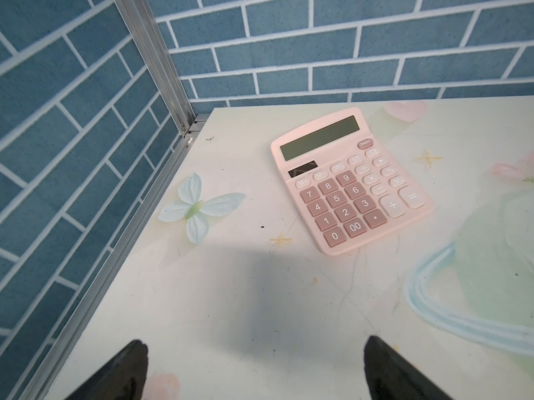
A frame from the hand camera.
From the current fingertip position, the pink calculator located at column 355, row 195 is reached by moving 10.3 centimetres to the right, 0.1 centimetres up and 14.8 centimetres forward.
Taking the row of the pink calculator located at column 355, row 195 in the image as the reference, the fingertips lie below it.
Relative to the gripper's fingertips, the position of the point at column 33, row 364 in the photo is lower.
